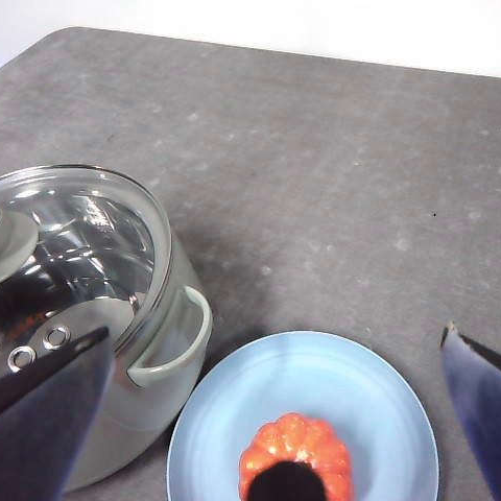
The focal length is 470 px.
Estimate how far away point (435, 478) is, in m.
0.336
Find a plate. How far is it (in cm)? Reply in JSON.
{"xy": [317, 375], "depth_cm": 41.0}
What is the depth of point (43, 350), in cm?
42.0
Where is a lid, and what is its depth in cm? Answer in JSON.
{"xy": [72, 237], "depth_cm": 43.8}
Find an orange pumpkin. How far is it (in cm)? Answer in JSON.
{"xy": [299, 438], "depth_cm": 32.6}
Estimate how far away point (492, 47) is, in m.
0.648
